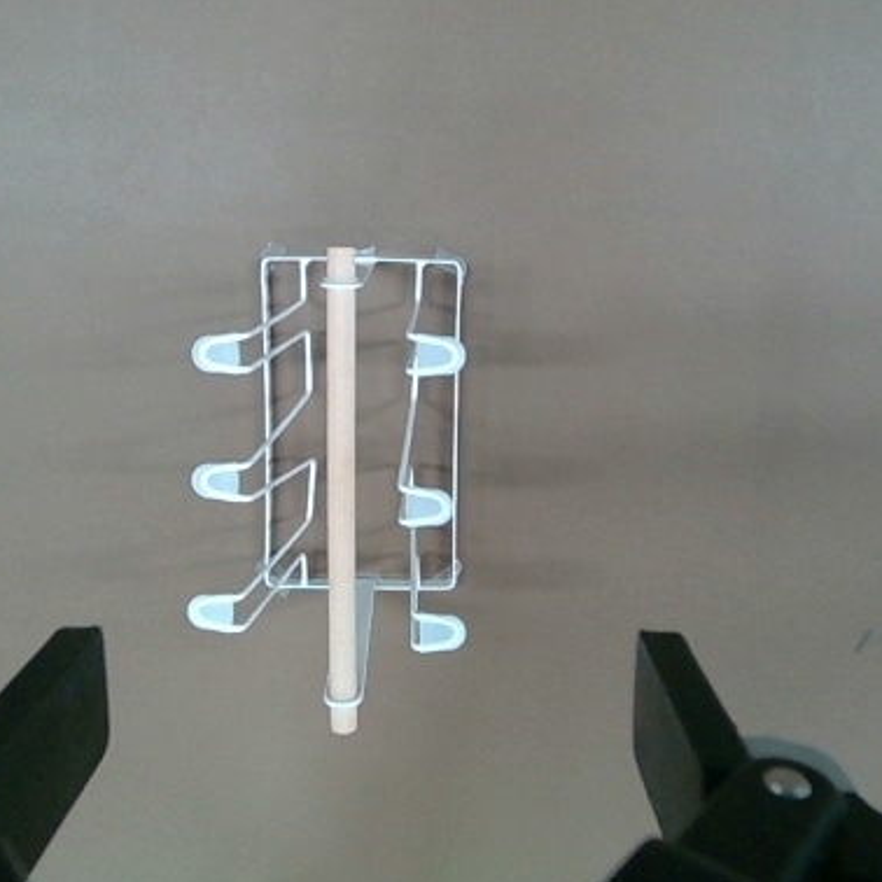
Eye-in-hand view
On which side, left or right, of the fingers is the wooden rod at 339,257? Left
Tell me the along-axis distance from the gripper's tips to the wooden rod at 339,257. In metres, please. 0.27 meters
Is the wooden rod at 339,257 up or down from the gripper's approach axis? Up
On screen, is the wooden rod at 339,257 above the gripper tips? Yes
